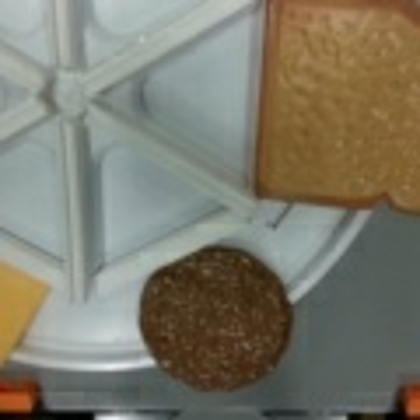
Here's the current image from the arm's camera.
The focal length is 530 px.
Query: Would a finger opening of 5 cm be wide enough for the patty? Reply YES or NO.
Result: NO.
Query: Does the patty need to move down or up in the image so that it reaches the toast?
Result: up
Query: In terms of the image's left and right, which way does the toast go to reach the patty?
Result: left
